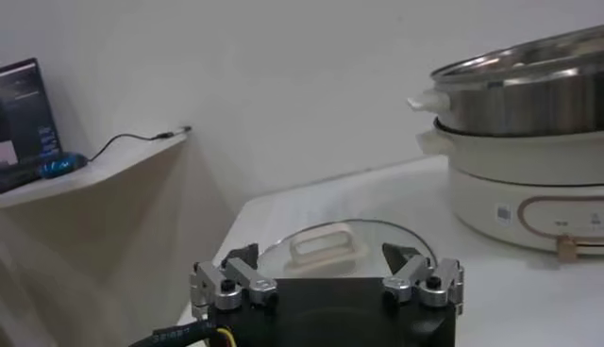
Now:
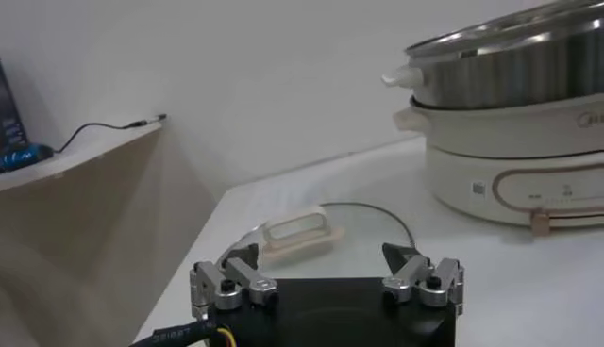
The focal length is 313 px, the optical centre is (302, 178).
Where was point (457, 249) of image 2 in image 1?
[478, 271]
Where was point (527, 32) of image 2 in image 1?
[554, 67]
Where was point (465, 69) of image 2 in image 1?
[492, 98]
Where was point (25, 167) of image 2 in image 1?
[63, 175]
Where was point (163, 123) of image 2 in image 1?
[188, 135]
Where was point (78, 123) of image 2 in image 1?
[111, 134]
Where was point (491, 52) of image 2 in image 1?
[517, 84]
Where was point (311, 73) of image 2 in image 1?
[333, 90]
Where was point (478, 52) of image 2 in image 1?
[505, 83]
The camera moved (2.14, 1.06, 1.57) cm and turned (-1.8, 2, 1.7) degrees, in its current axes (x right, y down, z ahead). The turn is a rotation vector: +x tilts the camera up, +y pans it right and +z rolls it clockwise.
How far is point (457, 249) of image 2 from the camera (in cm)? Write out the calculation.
Same point in image 1: (478, 271)
Lens distortion: small
With the camera's turn undone = (478, 271) rotated by (1.8, -2, -1.7) degrees = (465, 254)
Disparity in x = 465 − 457 = 8 px, too small to triangulate
Estimated depth ≈ 35.3 cm
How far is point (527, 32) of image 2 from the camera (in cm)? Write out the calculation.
Same point in image 1: (554, 67)
Lens distortion: small
With the camera's turn undone = (554, 67) rotated by (1.8, -2, -1.7) degrees = (536, 52)
Disparity in y = 52 − 32 = 20 px
Pixels from centre = 52 − 178 = -126 px
Depth = (focal length × move down − pixels from centre × move ahead) ÷ disparity = (313 × 1.06 − (-126) × 1.57) ÷ 20 = (331.78 − (-197.82)) ÷ 20 = 529.6 ÷ 20 = 26.5 cm
